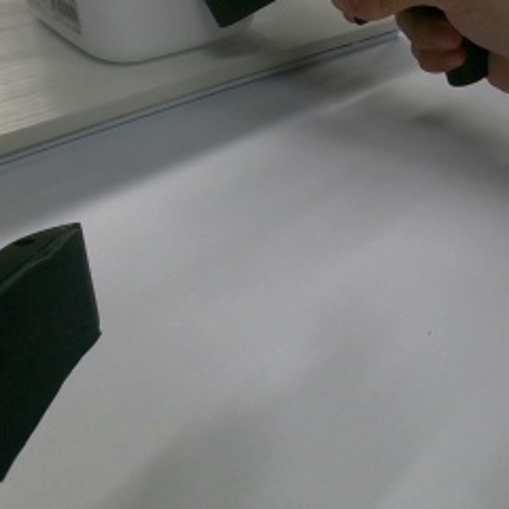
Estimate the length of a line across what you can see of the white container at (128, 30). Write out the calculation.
Actual size ~ 10.6 cm
Edge pixels: (56, 31), (240, 31)
Size in the image = 240 - 56 = 184 px
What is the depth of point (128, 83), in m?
0.237
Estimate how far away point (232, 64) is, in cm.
26.6
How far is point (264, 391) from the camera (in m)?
0.152
